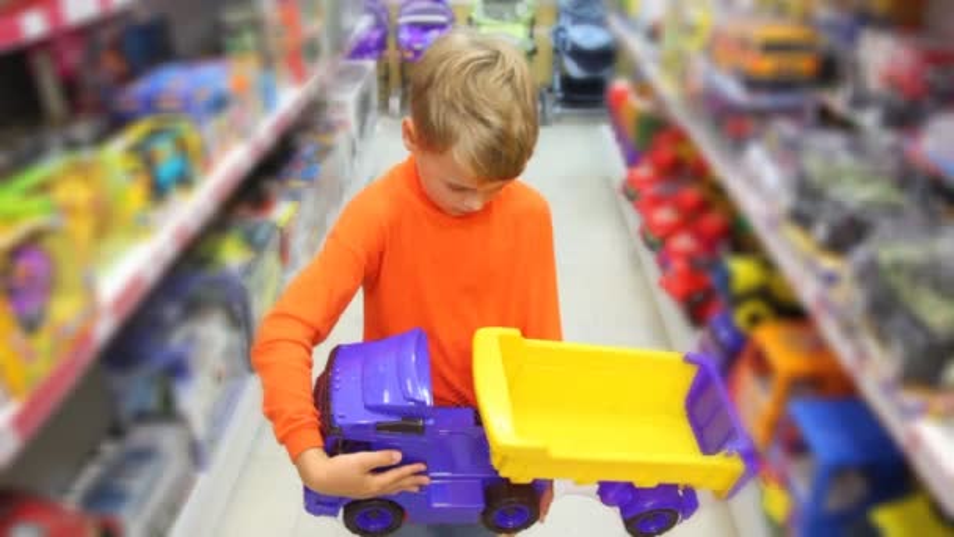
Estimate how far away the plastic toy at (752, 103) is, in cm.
159.3
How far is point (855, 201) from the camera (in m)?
1.278
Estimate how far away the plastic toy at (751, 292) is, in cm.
162.6
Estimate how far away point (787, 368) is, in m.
1.472
